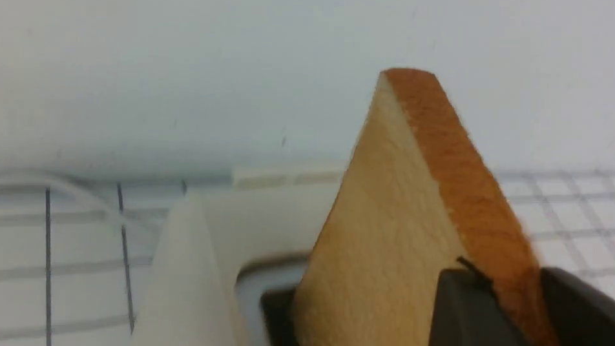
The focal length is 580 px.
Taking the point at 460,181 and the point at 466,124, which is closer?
the point at 460,181

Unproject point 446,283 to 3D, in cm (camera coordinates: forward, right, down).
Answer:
(10.7, 2.5, 2.0)

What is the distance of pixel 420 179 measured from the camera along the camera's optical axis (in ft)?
0.423

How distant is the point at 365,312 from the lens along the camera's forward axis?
6.14 inches

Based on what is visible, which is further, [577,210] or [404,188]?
[577,210]

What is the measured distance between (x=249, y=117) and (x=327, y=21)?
0.094m

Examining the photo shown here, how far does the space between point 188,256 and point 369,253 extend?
0.296 feet

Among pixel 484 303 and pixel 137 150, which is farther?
pixel 137 150

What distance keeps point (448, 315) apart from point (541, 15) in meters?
0.369

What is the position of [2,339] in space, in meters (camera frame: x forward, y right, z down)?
(0.329, -0.174, 0.096)

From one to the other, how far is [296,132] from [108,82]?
14.9 cm

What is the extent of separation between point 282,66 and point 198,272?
21.0 cm

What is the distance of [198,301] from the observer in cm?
20.6

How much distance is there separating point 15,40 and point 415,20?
24.6cm

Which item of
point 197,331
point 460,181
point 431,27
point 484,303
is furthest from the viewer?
point 431,27

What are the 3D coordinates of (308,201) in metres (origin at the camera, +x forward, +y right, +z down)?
(0.242, 0.000, 0.012)

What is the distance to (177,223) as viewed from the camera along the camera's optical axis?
22.8cm

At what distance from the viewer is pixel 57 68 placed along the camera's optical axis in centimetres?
33.6

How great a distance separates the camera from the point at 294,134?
448 mm

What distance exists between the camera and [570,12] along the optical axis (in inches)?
16.60

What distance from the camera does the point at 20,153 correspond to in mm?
374

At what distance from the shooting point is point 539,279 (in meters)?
0.109

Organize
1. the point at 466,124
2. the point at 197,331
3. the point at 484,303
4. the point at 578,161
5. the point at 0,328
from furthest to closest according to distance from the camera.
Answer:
the point at 578,161, the point at 466,124, the point at 0,328, the point at 197,331, the point at 484,303
